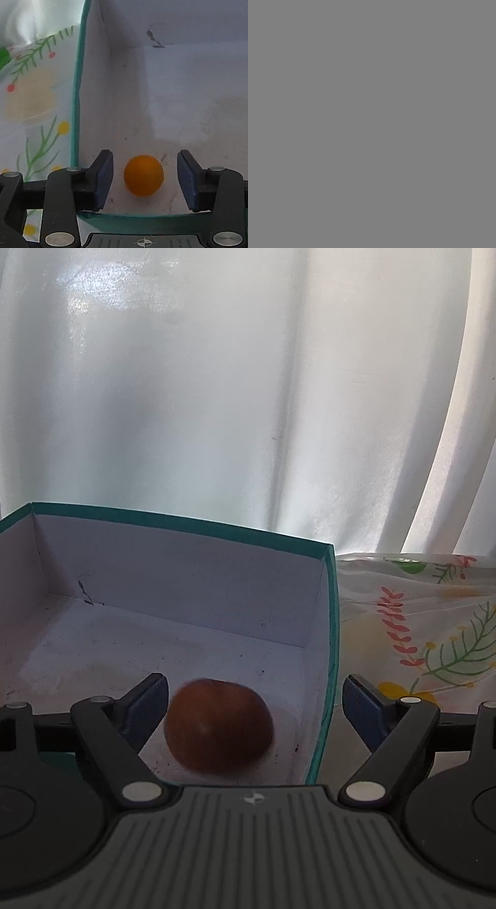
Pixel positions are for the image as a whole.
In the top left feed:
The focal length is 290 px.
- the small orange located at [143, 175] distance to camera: 20.7 centimeters
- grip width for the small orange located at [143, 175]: 3.2 centimeters
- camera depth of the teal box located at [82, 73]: 18.0 centimeters
